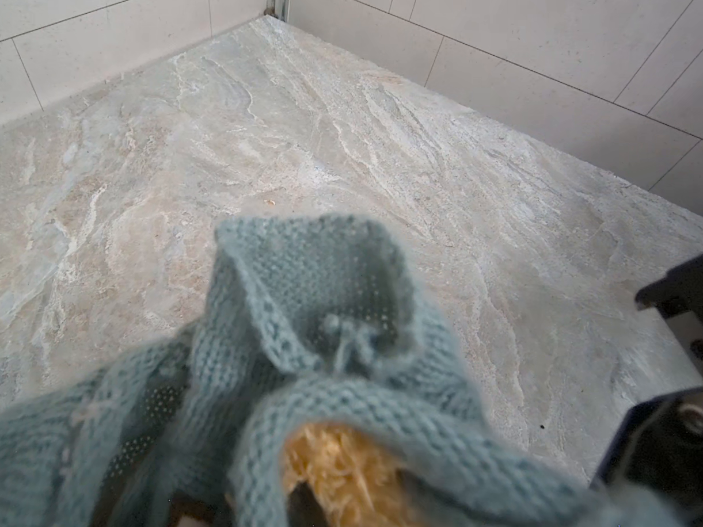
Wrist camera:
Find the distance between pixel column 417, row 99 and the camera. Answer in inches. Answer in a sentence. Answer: Along the camera's viewing axis, pixel column 417, row 99 is 23.2 inches out.
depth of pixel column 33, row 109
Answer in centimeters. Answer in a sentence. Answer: The camera sees pixel column 33, row 109 at a depth of 42.7 centimeters.
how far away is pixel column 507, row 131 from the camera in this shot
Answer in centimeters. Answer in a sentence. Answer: Looking through the camera, pixel column 507, row 131 is about 58.2 centimeters away.
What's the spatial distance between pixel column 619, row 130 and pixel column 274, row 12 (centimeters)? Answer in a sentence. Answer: The vector from pixel column 619, row 130 to pixel column 274, row 12 has a length of 57.6 centimeters.
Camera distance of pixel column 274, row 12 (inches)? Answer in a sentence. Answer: Pixel column 274, row 12 appears at a camera distance of 27.8 inches.
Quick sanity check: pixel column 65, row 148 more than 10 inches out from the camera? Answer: yes
